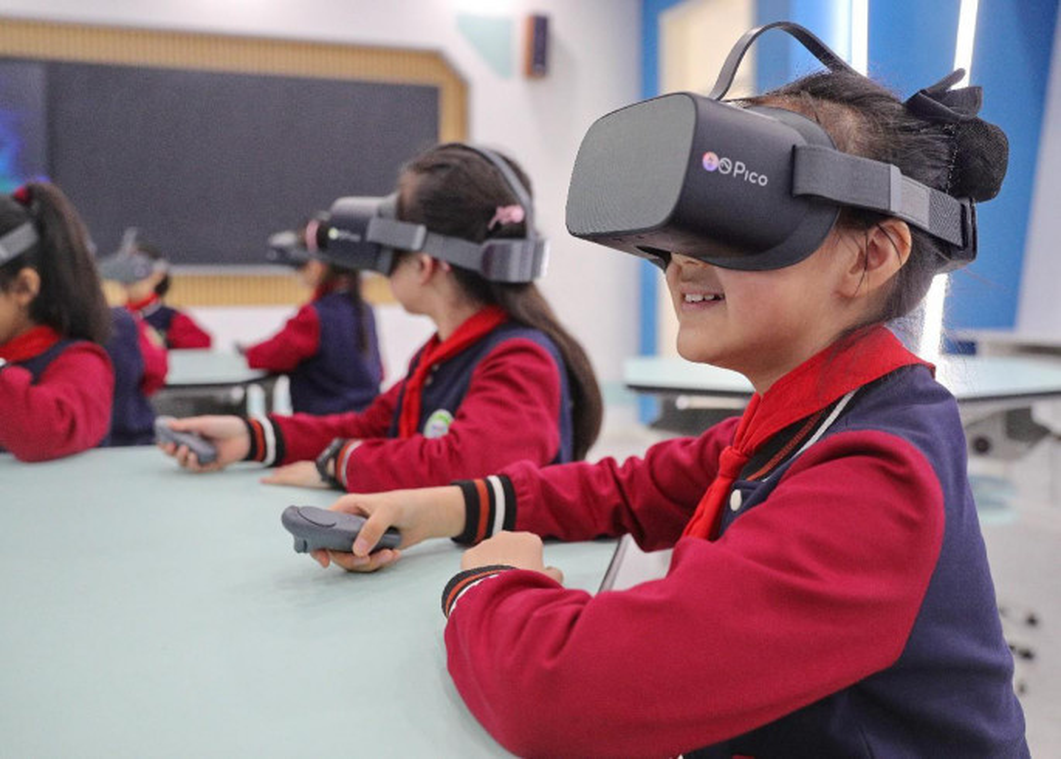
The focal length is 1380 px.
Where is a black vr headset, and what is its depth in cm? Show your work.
Pixel: (741, 180)
Edge pixels: (573, 171), (970, 202)
Apparent size = sqrt((970 - 573)**2 + (202 - 171)**2) = 398 px
Real size ~ 24.3 cm
Depth = focal length * real size / apparent size = 1380 * 24.3 / 398 = 84.3 cm
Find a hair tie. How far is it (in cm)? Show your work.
Pixel: (947, 101)
Edge pixels: (903, 104), (982, 98)
Apparent size = sqrt((982 - 903)**2 + (104 - 98)**2) = 79 px
Real size ~ 5.3 cm
Depth = focal length * real size / apparent size = 1380 * 5.3 / 79 = 92.6 cm
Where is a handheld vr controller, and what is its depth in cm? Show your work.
Pixel: (329, 530)
Edge pixels: (281, 521), (400, 541)
Apparent size = sqrt((400 - 281)**2 + (541 - 521)**2) = 121 px
Real size ~ 9.2 cm
Depth = focal length * real size / apparent size = 1380 * 9.2 / 121 = 104.9 cm
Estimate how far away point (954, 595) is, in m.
0.847
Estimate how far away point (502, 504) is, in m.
1.151
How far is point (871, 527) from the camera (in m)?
0.800
